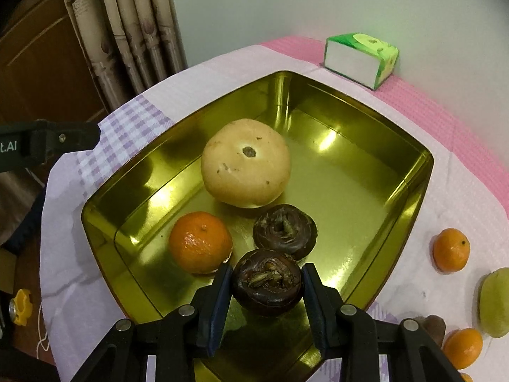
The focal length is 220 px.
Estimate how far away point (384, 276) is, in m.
0.097
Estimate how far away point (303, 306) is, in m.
0.137
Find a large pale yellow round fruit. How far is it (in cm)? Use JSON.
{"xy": [245, 161], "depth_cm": 13.5}
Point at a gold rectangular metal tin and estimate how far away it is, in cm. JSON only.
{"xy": [360, 176], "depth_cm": 18.5}
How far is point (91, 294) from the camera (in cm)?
13.5
